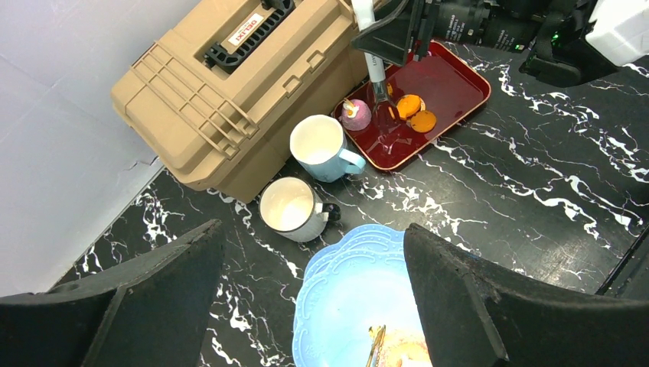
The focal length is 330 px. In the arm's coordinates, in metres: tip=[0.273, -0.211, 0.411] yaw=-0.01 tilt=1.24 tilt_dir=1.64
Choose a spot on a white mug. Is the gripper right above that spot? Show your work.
White mug: pixel (296, 214)
Going straight down, the gripper lands at: (358, 270)
Gap right in the image ~ -0.102 m
Gap up in the image ~ 0.096 m
Image right, in the arm's axes = (cos(yaw), sin(yaw)) = (cos(-0.01), sin(-0.01)) = (1.000, -0.010)
Image up, in the arm's axes = (-sin(yaw), cos(yaw)) = (0.010, 1.000)
Move = gap right * image right + gap up * image up = -0.102 * (1.000, -0.010) + 0.096 * (0.010, 1.000) = (-0.101, 0.097) m
Target = tip + move = (0.273, -0.211) + (-0.101, 0.097) = (0.172, -0.114) m
Length of the move = sqrt((-0.101)**2 + 0.097**2) = 0.140 m
Lined up (within 0.02 m)? 0.140 >= 0.02, so no
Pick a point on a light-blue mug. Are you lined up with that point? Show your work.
Light-blue mug: pixel (318, 141)
Going straight down, the gripper lands at: (358, 270)
Gap right in the image ~ -0.064 m
Gap up in the image ~ 0.200 m
Image right, in the arm's axes = (cos(yaw), sin(yaw)) = (cos(-0.01), sin(-0.01)) = (1.000, -0.010)
Image up, in the arm's axes = (-sin(yaw), cos(yaw)) = (0.010, 1.000)
Move = gap right * image right + gap up * image up = -0.064 * (1.000, -0.010) + 0.200 * (0.010, 1.000) = (-0.062, 0.201) m
Target = tip + move = (0.273, -0.211) + (-0.062, 0.201) = (0.211, -0.010) m
Length of the move = sqrt((-0.062)**2 + 0.201**2) = 0.210 m
Lined up (within 0.02 m)? 0.210 >= 0.02, so no
